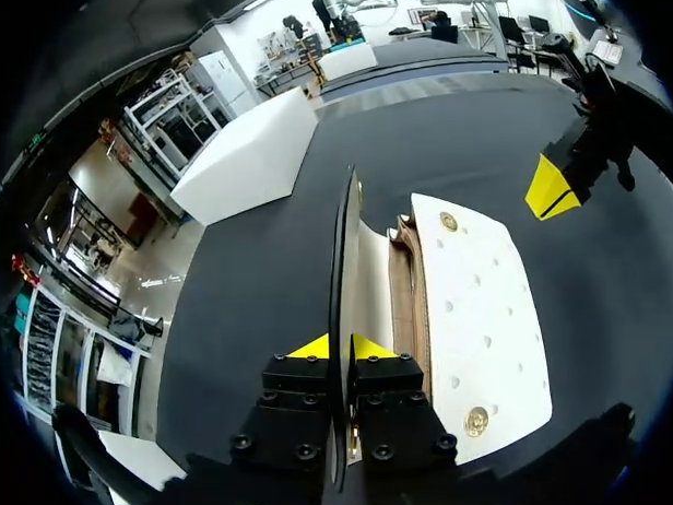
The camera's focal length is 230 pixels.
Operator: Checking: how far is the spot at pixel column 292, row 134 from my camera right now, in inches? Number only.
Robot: 20.1
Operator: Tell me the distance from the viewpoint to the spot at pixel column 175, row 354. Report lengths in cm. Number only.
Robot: 35.8
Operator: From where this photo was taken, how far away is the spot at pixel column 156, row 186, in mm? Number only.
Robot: 2365
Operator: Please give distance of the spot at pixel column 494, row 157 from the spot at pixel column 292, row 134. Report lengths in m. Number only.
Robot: 0.451
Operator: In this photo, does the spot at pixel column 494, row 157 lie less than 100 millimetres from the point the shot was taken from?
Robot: Nope
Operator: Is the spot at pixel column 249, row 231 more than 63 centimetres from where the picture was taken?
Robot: Nope
